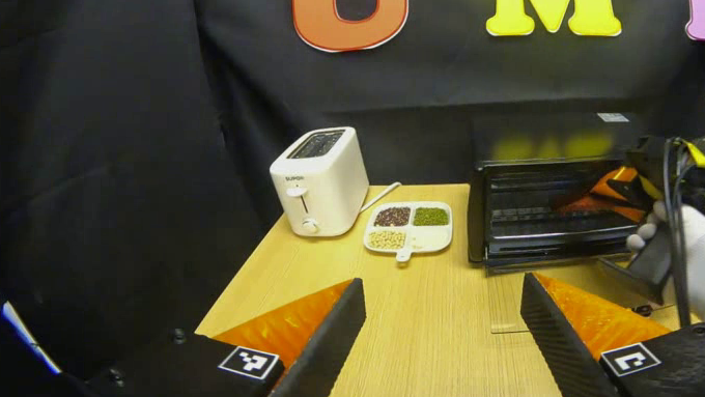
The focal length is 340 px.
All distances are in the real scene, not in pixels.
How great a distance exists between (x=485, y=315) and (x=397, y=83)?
0.54 m

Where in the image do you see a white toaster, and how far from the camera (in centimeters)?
[319, 179], 51.4 centimeters

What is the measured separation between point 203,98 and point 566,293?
0.76 metres

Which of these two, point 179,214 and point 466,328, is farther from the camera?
point 179,214

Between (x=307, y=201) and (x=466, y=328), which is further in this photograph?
(x=307, y=201)

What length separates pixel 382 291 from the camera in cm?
45.9

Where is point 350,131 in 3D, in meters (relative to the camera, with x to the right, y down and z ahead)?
(-0.005, -0.146, 0.629)

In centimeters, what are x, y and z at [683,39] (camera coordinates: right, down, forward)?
(78.0, -41.2, 40.0)

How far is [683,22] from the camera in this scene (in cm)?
37.4

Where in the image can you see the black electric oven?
(552, 199)

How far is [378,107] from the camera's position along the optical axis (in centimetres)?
68.4

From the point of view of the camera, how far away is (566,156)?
0.33 m

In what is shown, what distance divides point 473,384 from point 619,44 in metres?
0.80

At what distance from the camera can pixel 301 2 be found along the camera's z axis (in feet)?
1.96

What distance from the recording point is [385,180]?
76.5 cm

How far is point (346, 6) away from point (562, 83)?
0.52 metres

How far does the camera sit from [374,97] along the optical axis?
2.223 feet

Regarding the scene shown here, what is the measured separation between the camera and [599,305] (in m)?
0.10

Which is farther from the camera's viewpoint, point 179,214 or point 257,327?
point 179,214
